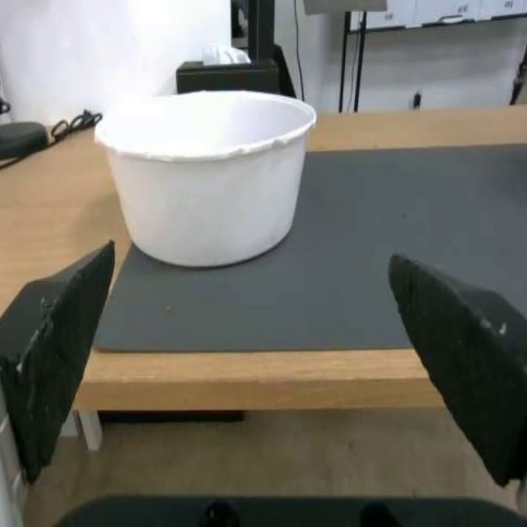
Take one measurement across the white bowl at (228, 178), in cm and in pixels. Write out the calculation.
Actual size ≈ 18.1 cm
Edge pixels: (114, 178), (299, 178)
Size in pixels = 299 − 114 = 185 px
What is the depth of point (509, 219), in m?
0.41
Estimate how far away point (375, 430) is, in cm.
115.4
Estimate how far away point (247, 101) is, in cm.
46.3
